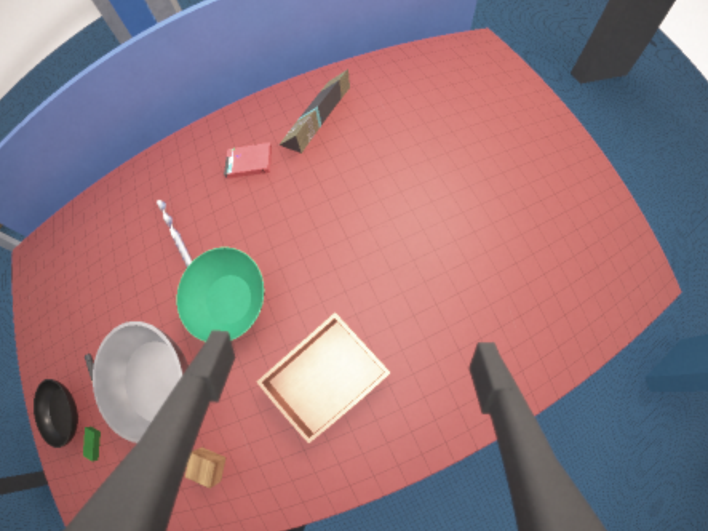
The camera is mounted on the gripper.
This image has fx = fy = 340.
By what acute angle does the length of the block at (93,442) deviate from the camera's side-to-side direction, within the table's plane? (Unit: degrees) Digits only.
80

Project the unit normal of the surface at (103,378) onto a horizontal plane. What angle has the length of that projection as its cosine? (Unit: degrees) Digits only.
13

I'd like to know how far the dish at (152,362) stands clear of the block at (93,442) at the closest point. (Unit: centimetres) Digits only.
7.0

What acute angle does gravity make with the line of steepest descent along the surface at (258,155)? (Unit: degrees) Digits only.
90

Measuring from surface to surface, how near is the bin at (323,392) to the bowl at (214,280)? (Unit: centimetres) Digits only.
4.9

